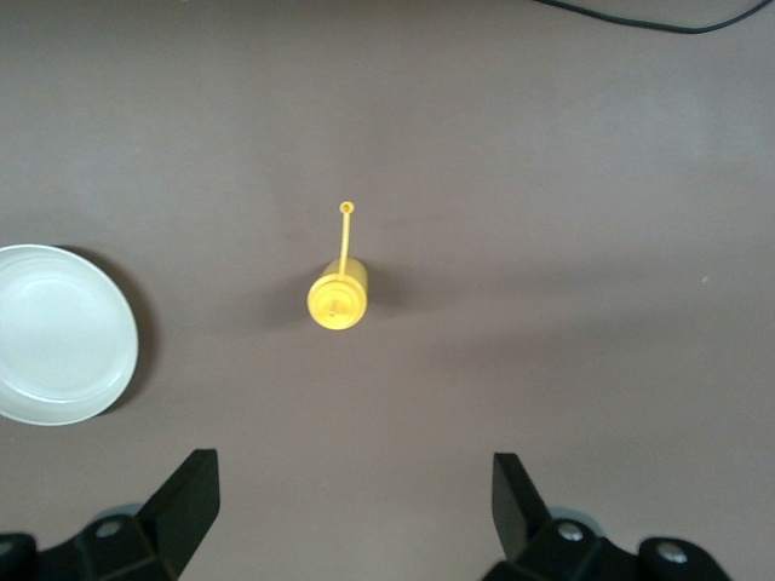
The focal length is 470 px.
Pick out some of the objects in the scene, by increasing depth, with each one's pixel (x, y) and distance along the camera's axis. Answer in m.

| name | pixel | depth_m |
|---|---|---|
| yellow plastic bottle | [337, 300] | 0.373 |
| white plate | [69, 344] | 0.515 |

